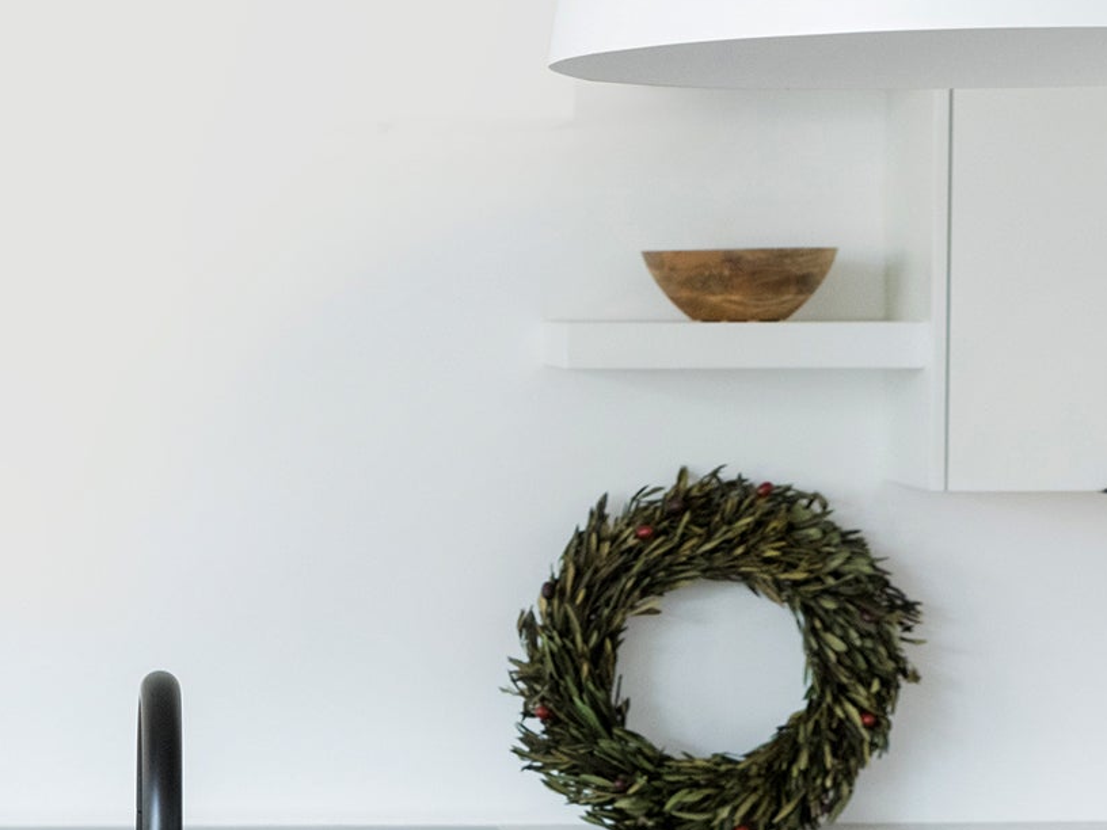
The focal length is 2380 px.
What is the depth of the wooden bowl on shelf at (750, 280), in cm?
352.5
